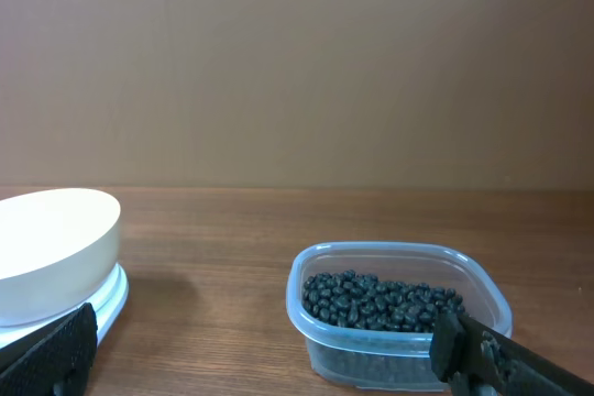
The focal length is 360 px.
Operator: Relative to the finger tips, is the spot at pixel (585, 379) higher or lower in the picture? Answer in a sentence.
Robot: In the picture, the spot at pixel (585, 379) appears lower than the finger tips.
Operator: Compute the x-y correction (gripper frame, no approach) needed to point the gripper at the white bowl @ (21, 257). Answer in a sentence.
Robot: Move the gripper 264 mm to the left and 142 mm down.
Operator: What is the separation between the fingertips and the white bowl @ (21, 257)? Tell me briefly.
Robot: 383 mm from the fingertips.
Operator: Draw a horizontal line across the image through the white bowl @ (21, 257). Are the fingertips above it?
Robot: No.
